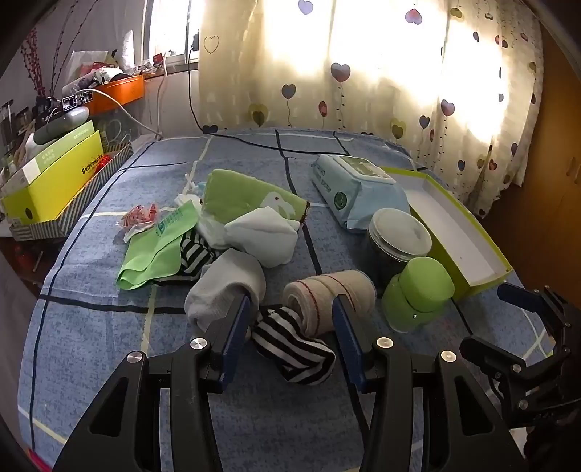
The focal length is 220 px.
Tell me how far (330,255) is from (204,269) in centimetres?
13.7

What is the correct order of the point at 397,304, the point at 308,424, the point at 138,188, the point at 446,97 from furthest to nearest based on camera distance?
the point at 446,97
the point at 138,188
the point at 397,304
the point at 308,424

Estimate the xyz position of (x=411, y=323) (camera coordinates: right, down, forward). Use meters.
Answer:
(0.109, 0.071, 0.167)

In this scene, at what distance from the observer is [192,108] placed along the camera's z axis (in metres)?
0.522

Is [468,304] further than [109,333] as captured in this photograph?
Yes

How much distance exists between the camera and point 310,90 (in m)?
0.523

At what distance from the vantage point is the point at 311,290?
6.00 inches

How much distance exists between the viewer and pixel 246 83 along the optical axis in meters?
0.474

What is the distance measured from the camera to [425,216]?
1.108 ft

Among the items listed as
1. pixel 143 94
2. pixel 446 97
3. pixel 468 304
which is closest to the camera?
pixel 468 304

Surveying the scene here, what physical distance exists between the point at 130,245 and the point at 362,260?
271 millimetres

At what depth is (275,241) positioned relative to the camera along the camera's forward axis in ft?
0.633

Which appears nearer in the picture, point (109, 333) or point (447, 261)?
point (109, 333)

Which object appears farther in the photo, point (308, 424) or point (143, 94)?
point (143, 94)

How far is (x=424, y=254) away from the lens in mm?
183

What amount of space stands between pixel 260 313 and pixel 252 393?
2.50 inches

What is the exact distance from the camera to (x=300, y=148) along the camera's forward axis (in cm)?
48.8

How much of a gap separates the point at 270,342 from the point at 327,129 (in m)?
0.647

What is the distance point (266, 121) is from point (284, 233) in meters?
0.510

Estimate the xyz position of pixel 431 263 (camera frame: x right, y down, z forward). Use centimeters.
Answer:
(13.0, 1.8, 17.3)

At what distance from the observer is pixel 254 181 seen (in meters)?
0.225

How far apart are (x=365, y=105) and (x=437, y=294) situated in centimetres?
61.8

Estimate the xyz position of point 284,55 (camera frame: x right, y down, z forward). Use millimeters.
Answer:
(-12, -501, 438)
